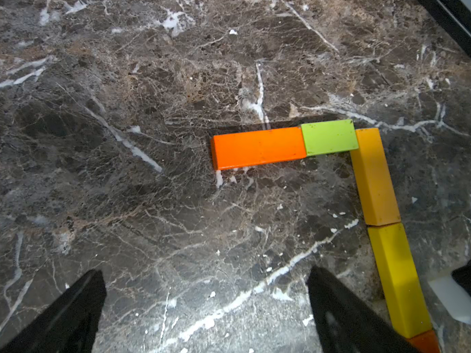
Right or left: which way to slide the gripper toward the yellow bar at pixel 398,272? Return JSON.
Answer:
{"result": "right"}
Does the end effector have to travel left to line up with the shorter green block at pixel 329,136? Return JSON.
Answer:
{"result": false}
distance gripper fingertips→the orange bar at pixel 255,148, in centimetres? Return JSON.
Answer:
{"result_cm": 13.4}
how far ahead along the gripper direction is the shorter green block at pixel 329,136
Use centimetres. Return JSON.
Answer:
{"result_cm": 14.5}
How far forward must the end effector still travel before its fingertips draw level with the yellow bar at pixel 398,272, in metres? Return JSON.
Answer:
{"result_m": 0.079}
